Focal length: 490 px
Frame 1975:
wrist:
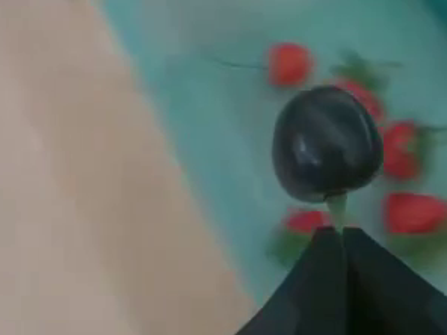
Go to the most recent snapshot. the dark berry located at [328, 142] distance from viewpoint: 10.6cm
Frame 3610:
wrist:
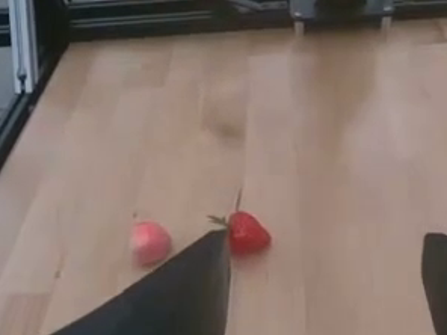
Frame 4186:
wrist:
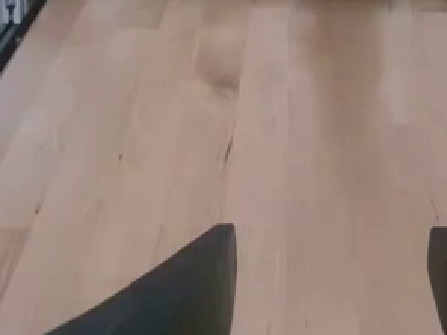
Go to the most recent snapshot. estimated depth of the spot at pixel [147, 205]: 38.3cm
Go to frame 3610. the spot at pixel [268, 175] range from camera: 43.7cm
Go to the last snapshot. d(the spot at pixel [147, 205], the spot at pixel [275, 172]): 10.4cm
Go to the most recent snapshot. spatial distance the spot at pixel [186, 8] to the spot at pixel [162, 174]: 25.2cm
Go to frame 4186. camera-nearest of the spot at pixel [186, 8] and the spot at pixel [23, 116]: The spot at pixel [23, 116]
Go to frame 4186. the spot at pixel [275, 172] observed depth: 39.6cm
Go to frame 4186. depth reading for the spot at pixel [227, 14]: 55.9cm
